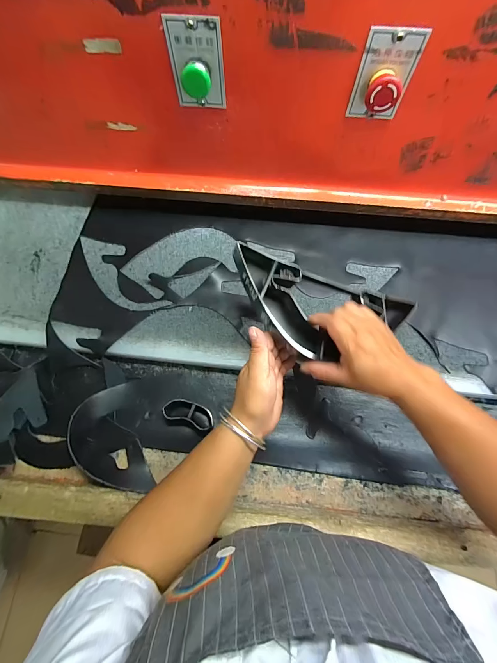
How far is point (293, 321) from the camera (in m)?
0.383
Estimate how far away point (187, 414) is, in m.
0.458
